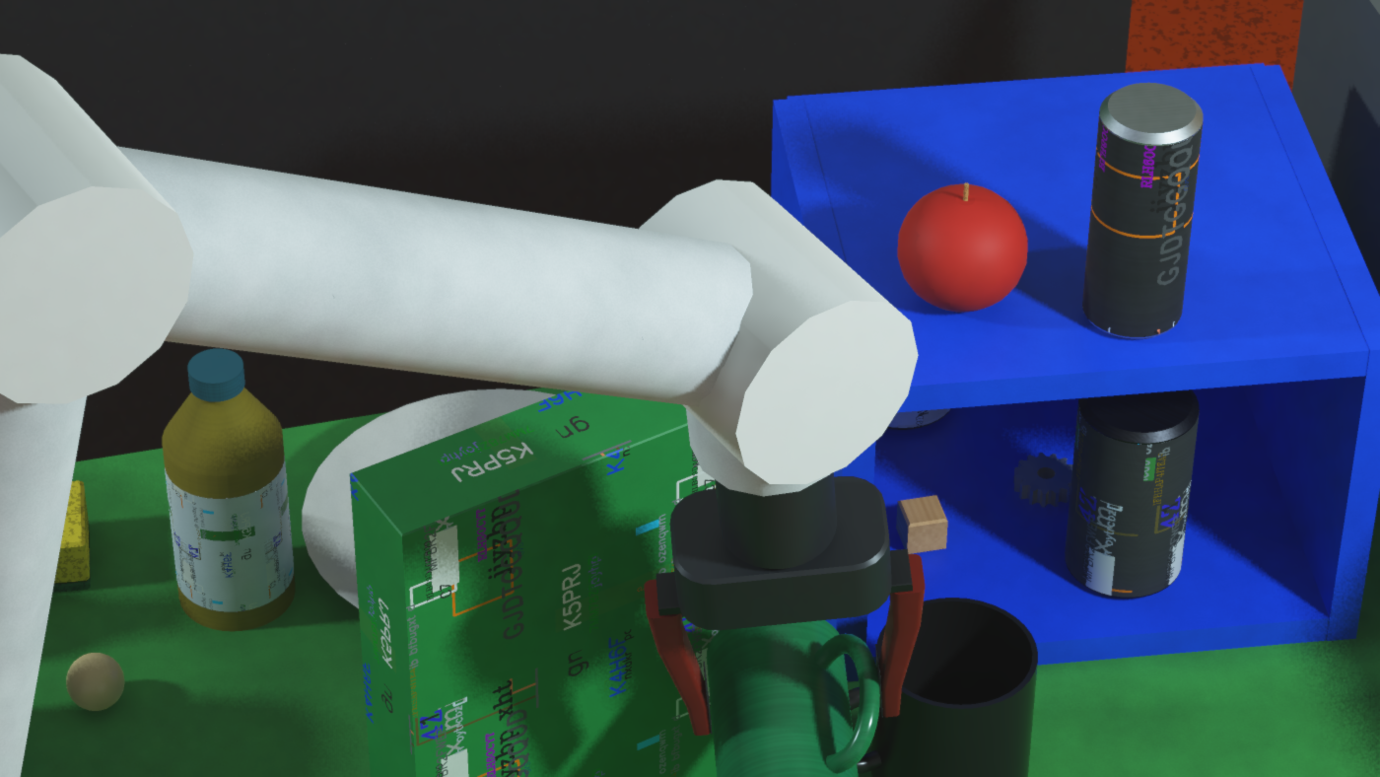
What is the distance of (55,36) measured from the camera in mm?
2454

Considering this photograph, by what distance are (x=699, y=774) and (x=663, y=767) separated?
0.091 feet

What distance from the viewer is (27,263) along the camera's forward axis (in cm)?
139.6

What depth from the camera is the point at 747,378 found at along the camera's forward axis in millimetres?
1622

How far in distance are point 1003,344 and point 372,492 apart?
372 mm

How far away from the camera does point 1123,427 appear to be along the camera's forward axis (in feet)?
6.78

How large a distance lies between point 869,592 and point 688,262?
237mm

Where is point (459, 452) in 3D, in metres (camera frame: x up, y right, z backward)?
(-0.031, -0.112, -1.855)

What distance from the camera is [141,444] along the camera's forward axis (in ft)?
8.79

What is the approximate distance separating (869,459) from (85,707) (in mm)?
452

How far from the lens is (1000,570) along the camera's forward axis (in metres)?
2.16

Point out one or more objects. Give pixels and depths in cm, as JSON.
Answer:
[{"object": "ball", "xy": [95, 681], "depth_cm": 207.1}, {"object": "bottle", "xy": [228, 500], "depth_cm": 208.0}]

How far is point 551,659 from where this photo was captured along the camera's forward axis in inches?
75.41

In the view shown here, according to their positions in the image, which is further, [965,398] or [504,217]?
[965,398]

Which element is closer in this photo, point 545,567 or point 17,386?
point 17,386

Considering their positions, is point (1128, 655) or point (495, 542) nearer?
point (495, 542)

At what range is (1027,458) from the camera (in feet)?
7.28

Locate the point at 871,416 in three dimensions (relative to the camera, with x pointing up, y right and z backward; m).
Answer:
(-0.012, 0.080, -1.678)
